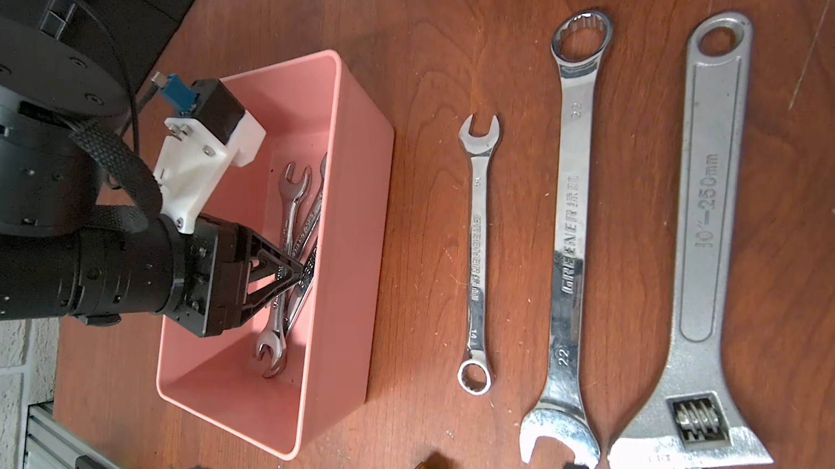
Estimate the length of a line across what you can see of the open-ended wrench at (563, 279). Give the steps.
True span ≈ 24.1 cm
Edges: (559, 441), (572, 16)
Span in the image = sqrt((572 - 559)^2 + (441 - 16)^2) = 425 px
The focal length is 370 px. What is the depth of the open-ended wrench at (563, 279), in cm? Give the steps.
Distance = focal length * true span / span in the image = 370 * 24.1 / 425 = 21.0 cm
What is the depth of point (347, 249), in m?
0.243
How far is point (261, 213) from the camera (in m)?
0.356
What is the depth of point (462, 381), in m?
0.252
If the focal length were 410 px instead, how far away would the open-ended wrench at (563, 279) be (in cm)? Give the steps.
Distance = focal length * true span / span in the image = 410 * 24.1 / 425 = 23.2 cm
